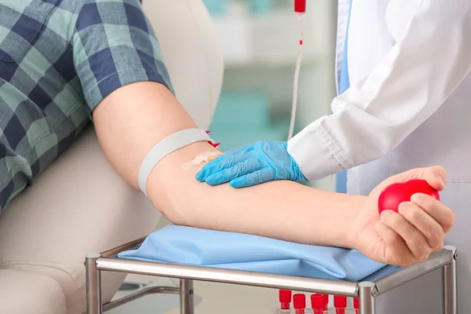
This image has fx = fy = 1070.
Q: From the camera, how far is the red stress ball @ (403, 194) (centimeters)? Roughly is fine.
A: 124 centimeters
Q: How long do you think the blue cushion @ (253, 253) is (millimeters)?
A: 353 millimeters
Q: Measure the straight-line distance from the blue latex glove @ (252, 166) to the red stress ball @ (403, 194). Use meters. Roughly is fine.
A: 0.32 meters
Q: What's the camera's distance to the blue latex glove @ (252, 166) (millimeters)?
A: 1506 millimeters
